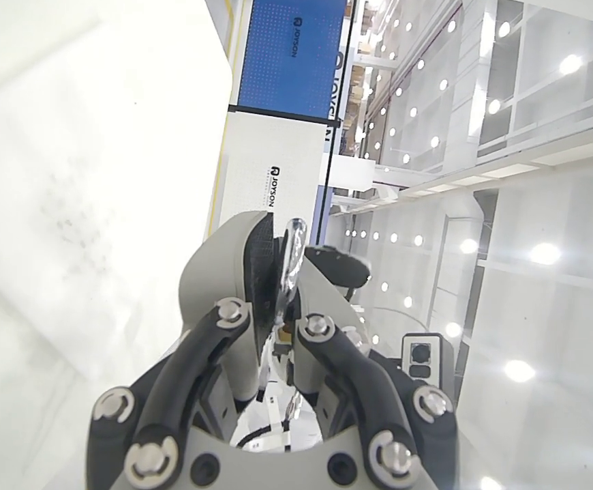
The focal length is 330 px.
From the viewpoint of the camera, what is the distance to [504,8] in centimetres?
525.6

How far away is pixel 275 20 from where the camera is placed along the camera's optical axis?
3.159 meters

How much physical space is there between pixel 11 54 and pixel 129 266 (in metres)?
0.253

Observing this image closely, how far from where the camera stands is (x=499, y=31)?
5.335 meters

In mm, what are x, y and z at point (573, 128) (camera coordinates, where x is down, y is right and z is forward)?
(-1679, 4009, 4639)

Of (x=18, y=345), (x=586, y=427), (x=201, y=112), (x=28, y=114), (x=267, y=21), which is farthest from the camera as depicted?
(x=586, y=427)

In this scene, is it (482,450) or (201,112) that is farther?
(482,450)

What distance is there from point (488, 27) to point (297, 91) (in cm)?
436.2

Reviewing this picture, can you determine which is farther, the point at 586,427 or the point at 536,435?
the point at 536,435

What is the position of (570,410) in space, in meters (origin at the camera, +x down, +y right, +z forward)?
(3.073, 5.097, 5.897)

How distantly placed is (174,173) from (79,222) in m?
0.220

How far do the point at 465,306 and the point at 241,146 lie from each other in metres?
5.863

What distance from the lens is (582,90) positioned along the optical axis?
14.415 feet

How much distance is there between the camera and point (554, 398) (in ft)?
19.969

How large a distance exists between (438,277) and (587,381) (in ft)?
10.376

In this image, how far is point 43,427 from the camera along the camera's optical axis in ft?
0.924

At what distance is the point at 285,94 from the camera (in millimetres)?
3242

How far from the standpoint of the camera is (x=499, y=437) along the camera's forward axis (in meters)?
6.538

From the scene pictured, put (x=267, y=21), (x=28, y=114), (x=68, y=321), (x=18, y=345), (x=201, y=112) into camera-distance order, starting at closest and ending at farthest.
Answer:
(x=28, y=114) → (x=18, y=345) → (x=68, y=321) → (x=201, y=112) → (x=267, y=21)

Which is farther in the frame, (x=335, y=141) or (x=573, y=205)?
(x=573, y=205)

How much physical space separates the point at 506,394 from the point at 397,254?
3.586 metres

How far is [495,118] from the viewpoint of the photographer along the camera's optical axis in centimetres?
563.5

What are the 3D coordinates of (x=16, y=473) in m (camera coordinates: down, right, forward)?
(0.197, -0.241, 0.250)
